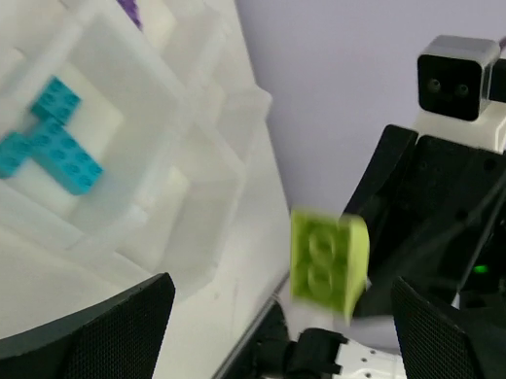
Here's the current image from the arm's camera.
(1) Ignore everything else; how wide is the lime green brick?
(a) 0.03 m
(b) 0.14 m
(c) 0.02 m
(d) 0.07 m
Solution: a
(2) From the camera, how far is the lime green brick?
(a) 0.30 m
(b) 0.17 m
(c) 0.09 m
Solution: b
